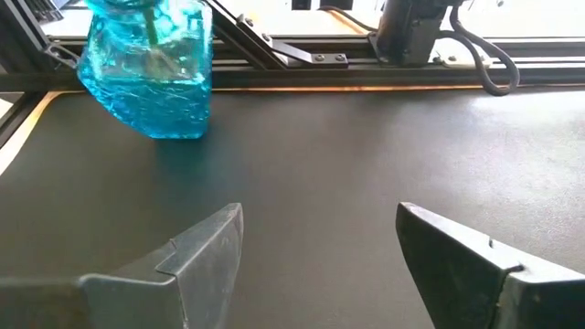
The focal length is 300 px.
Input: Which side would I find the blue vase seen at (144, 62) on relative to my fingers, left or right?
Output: Left, that's it.
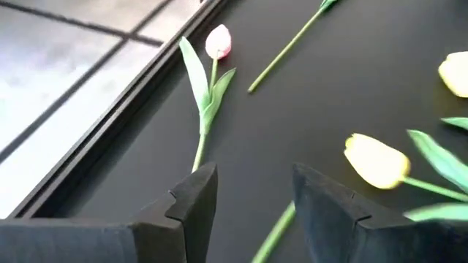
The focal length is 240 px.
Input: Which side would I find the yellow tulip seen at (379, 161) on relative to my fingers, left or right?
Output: Right, that's it.
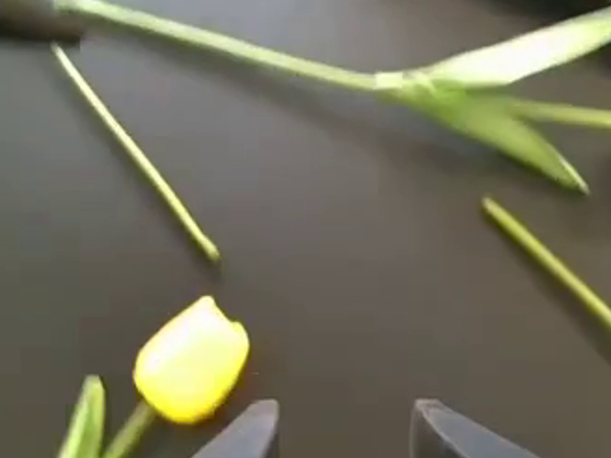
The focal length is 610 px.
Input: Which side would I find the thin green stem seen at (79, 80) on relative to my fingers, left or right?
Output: Left, that's it.
